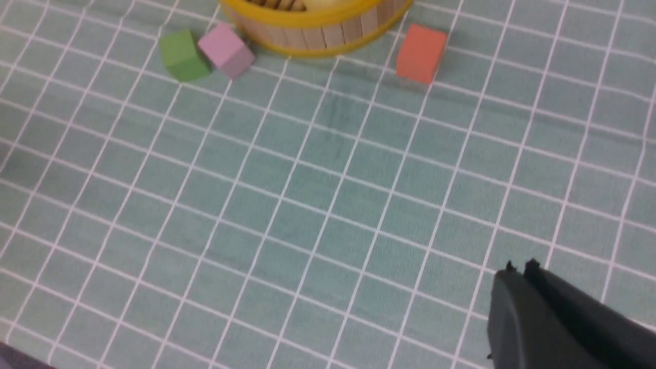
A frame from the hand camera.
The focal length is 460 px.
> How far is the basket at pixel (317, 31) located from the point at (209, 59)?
125 mm.
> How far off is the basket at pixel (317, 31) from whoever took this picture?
423 mm.
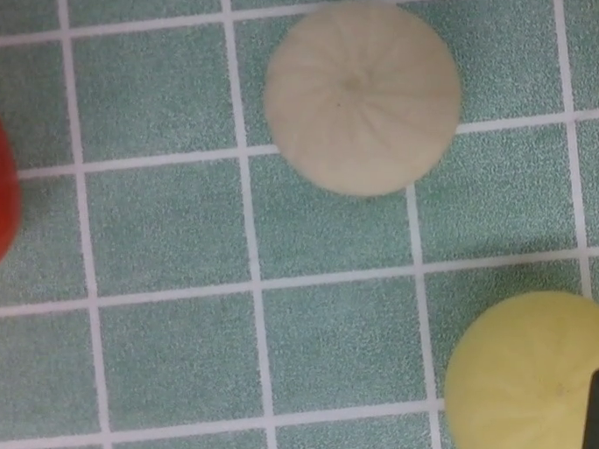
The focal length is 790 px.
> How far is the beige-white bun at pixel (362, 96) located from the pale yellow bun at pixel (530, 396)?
82 mm.
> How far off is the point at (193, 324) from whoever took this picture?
229 mm.
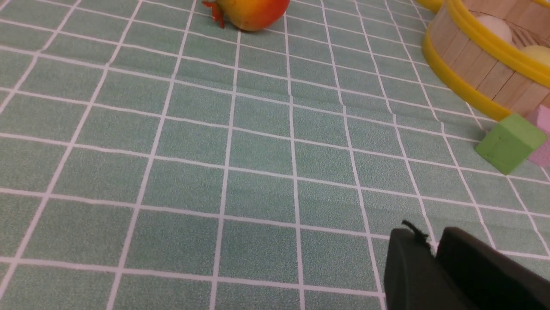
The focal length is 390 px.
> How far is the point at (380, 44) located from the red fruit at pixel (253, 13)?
166 mm.
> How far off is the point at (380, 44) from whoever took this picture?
443 mm.
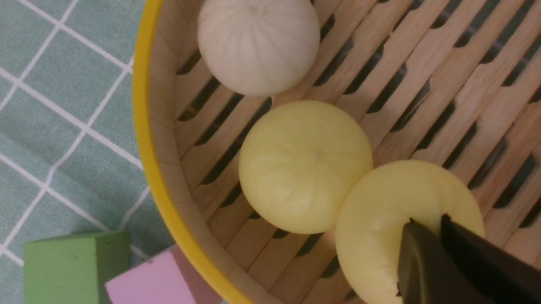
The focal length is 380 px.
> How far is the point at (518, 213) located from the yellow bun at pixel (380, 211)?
93 mm.
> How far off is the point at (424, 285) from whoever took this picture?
83 mm.
